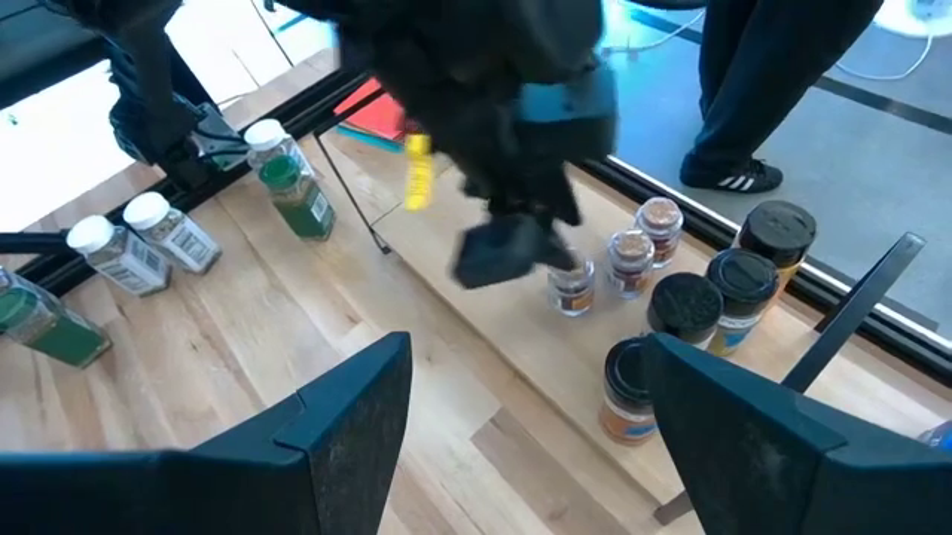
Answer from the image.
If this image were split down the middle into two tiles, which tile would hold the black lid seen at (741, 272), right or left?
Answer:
Right.
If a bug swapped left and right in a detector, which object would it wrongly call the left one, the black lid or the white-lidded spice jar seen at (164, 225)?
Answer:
The black lid.
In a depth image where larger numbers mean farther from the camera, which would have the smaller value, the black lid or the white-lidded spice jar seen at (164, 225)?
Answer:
The black lid.
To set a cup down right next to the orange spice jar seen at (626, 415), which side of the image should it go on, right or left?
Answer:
Right.
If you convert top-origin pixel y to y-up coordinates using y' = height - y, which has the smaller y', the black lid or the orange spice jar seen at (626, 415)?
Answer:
The orange spice jar.
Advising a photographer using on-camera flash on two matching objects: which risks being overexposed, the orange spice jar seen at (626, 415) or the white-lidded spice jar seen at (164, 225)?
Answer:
The orange spice jar.
